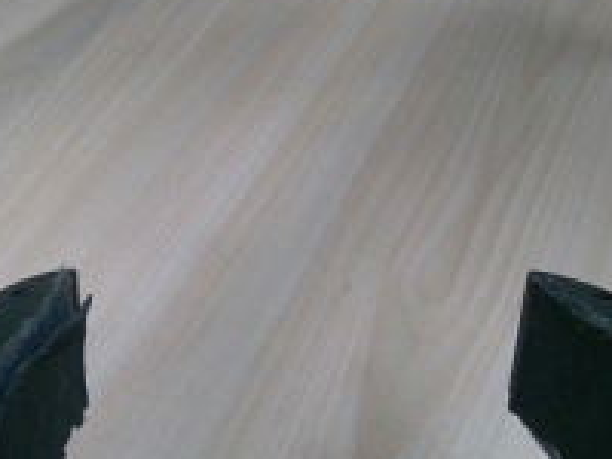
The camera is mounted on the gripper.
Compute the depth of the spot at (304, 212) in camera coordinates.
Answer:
about 0.20 metres
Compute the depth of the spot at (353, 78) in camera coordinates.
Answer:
about 0.25 metres
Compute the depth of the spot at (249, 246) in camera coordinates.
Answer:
about 0.19 metres
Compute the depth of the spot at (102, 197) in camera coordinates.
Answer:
about 0.20 metres
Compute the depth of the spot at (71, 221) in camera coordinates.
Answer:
about 0.20 metres
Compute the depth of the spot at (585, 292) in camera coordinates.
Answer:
about 0.09 metres
